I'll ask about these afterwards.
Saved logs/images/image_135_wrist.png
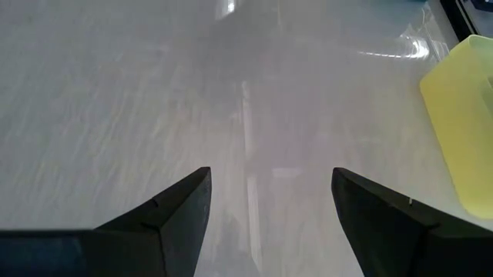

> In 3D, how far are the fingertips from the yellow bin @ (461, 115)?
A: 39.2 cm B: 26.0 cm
B
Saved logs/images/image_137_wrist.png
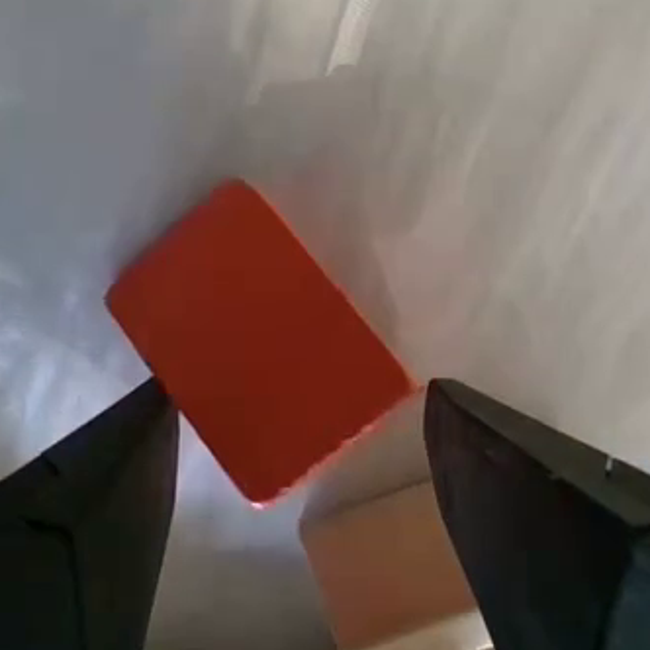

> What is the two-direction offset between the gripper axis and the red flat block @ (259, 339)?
0.8 cm left, then 1.8 cm up
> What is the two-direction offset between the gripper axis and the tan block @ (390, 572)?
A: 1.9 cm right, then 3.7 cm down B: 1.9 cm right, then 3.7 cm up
A
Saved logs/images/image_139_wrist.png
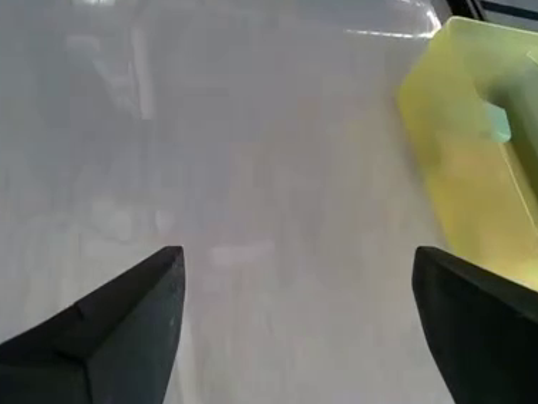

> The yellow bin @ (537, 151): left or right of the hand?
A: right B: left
A
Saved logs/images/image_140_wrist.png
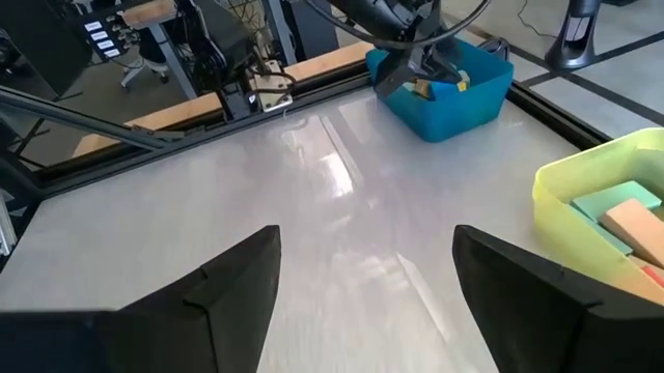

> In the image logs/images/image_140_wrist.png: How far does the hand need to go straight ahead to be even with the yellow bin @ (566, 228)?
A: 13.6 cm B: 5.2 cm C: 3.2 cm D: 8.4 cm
A
